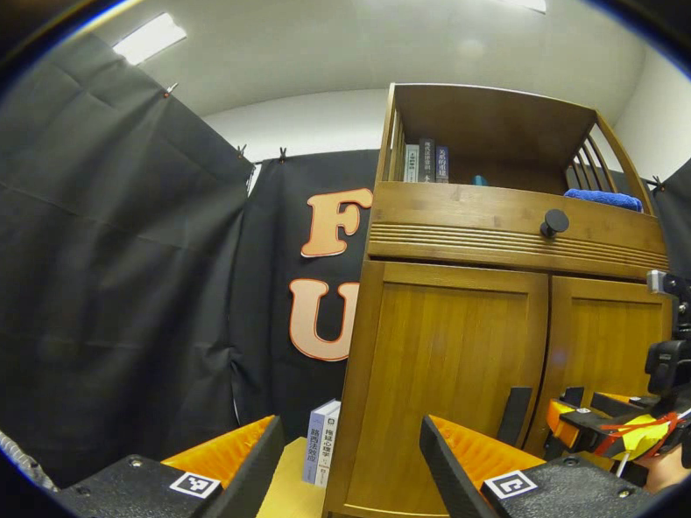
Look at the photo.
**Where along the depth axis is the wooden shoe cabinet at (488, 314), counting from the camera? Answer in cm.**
Estimated at 35.7cm.

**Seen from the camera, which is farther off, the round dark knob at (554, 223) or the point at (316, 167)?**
It would be the point at (316, 167).

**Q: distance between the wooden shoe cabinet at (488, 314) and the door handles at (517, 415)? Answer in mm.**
Straight line: 173mm.

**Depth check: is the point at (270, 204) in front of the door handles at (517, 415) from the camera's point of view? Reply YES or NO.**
NO

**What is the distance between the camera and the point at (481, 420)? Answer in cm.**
The camera is 30.6cm from the point at (481, 420).

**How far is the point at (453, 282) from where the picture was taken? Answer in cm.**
Depth: 38.6cm.

